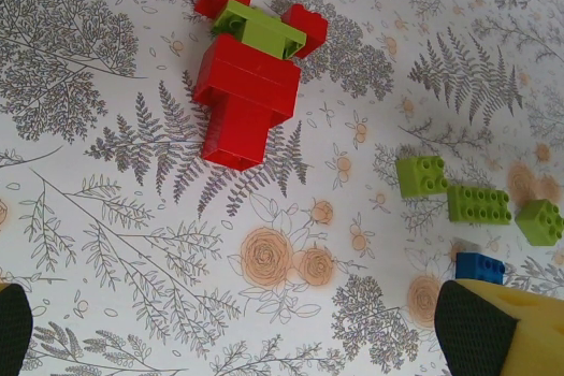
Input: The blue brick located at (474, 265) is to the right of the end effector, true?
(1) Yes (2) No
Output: 1
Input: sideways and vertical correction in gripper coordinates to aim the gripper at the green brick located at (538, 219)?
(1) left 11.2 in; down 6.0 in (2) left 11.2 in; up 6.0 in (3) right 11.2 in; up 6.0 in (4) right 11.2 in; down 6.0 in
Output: 4
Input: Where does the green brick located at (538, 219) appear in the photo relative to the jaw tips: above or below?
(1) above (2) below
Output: 1
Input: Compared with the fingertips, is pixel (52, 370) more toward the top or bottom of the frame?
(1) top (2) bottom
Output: 2
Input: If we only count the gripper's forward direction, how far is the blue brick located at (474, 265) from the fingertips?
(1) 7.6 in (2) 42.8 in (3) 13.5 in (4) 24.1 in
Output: 1
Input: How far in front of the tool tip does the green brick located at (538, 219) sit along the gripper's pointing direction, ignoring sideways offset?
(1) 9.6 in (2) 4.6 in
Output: 1
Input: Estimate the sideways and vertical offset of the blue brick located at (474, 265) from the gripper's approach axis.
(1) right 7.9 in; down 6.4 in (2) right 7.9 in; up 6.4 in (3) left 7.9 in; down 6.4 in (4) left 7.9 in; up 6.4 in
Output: 1
